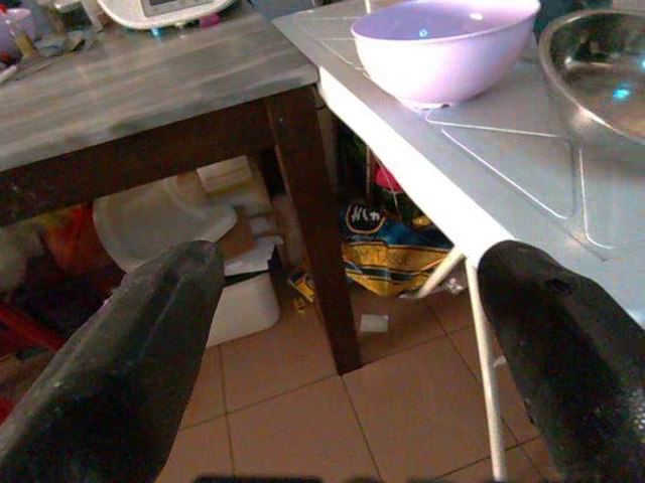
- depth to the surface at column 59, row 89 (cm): 58.4
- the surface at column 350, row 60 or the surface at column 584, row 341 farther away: surface at column 350, row 60
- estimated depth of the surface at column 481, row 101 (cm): 33.2
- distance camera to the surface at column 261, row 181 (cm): 106.5
